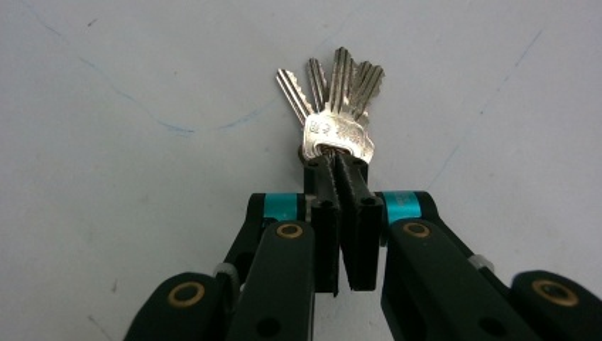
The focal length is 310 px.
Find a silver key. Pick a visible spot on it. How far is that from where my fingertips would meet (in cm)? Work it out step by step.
Where the fingertips would meet: pixel (325, 188), depth ≈ 11.2 cm
Silver key: pixel (284, 76), depth ≈ 12.6 cm
Ahead = object depth − fingertip depth = 12.6 − 11.2 = 1.4 cm
Right of the fingertips ≈ -1.5 cm
Down from the fingertips ≈ -4.5 cm
Total distance = √(ahead² + right² + down²) = √(1.4² + (-1.5)² + (-4.5)²) = 4.9 cm
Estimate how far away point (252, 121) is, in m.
0.122
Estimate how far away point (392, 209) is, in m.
0.081
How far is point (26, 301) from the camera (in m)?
0.102
